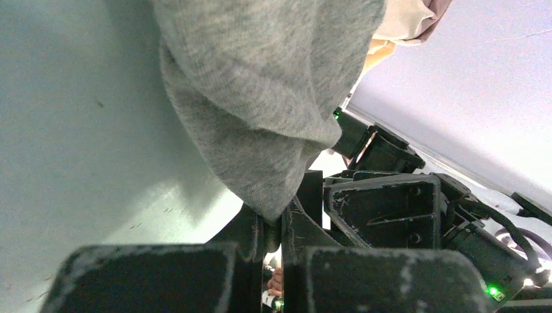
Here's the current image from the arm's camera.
Question: gap between jaw tips and the grey garment at (263, 58), in cm? A rough figure will do.
Answer: 9

